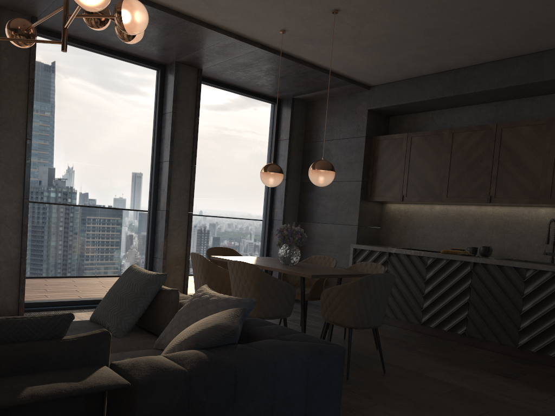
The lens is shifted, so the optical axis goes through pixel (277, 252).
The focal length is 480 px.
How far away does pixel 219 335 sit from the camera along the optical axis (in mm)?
2084

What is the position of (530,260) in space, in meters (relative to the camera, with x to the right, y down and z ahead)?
(2.77, 0.10, 5.25)

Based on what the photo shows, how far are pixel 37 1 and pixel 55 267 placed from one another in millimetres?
2681

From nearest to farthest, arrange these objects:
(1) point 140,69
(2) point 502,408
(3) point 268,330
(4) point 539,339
1. (3) point 268,330
2. (2) point 502,408
3. (4) point 539,339
4. (1) point 140,69

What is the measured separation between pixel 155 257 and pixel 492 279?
3.96 metres

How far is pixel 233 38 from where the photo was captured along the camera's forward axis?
491cm

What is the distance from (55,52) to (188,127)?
5.38 ft

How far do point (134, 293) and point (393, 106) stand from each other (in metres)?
4.45

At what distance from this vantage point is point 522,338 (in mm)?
4759

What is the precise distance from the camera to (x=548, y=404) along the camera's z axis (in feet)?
11.4

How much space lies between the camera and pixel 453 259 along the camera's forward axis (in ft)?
17.3

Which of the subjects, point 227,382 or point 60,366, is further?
point 227,382

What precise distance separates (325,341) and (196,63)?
4.51m

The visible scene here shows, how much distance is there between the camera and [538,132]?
4.88 m

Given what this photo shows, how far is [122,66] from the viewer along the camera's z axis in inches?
223

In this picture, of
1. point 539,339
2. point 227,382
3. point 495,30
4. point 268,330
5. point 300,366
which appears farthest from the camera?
point 539,339

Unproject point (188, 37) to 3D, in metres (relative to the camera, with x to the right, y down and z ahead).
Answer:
(-0.92, -2.23, 4.98)

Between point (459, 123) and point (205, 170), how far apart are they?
10.9 ft

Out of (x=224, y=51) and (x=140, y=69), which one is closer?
(x=224, y=51)

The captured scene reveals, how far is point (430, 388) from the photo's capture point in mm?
3616

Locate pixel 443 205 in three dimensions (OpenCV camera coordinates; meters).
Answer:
(2.09, -0.59, 6.05)

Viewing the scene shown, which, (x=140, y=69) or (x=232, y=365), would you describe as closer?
(x=232, y=365)

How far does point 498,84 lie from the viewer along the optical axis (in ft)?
16.6
